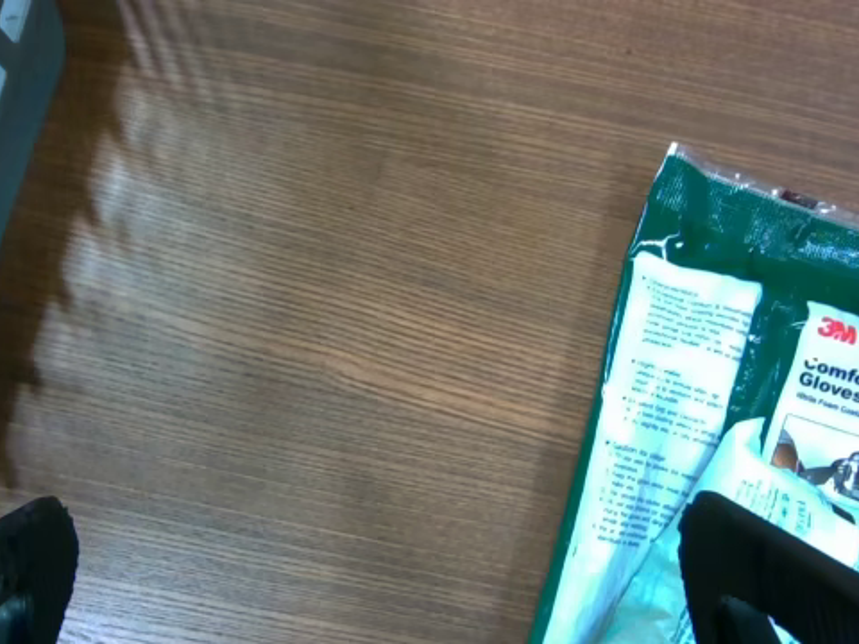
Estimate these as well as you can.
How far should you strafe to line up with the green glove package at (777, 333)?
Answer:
16.0 centimeters right.
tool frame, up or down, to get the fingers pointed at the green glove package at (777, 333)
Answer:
Down.
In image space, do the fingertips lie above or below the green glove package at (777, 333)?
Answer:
Below.
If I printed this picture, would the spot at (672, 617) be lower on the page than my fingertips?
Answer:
Yes.
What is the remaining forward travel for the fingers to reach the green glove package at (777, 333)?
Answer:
13.6 centimeters.
